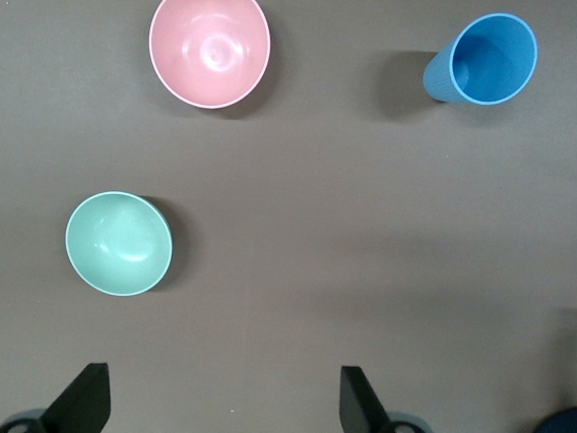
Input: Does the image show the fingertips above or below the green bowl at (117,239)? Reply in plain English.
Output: In the image, the fingertips are below the green bowl at (117,239).
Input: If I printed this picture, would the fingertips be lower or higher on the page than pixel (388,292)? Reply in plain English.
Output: The fingertips are lower in the picture.
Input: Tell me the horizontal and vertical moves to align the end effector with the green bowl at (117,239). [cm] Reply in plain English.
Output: Jog 17.4 cm to the left and 0.5 cm up.
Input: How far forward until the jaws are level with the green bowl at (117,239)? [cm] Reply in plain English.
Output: 38.1 cm forward.
